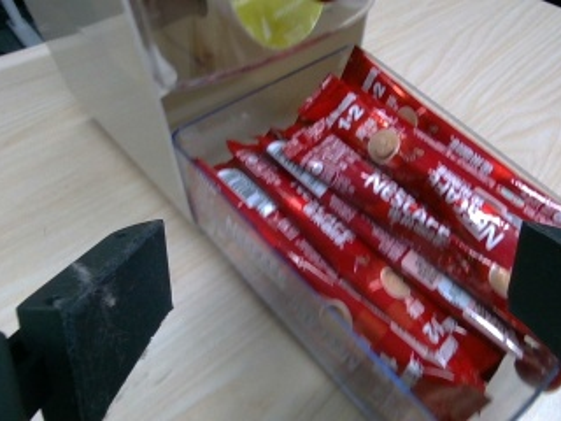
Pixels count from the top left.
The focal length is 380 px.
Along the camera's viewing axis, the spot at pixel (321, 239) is 0.159 m out.
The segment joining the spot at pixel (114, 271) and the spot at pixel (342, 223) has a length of 0.109 m.
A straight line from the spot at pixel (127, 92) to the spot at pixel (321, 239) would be 0.106 m long.
